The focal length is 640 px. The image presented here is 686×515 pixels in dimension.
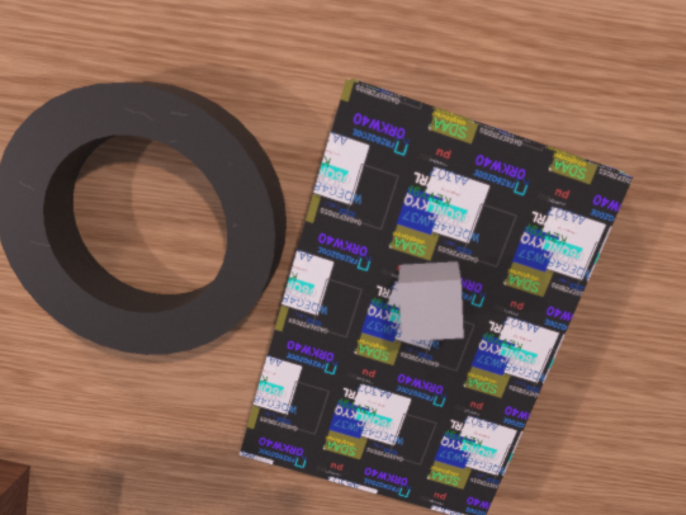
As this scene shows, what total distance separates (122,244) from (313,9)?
0.136 meters

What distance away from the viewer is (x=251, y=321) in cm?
31.3

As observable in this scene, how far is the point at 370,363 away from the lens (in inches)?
11.36

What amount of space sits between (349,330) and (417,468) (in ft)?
0.253

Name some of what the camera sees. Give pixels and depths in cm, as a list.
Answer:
- book (349, 312): 28.3 cm
- cube (430, 301): 25.1 cm

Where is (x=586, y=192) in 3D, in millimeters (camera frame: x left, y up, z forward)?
(-100, 27, 256)

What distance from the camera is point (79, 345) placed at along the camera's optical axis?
1.072 feet

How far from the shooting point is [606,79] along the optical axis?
0.860 feet

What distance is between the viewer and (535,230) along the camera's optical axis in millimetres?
263

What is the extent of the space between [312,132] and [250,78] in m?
0.034

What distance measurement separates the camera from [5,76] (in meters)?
0.294

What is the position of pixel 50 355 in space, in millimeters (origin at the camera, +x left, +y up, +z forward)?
(141, -48, 330)

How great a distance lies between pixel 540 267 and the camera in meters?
0.267

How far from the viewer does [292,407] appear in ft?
0.982
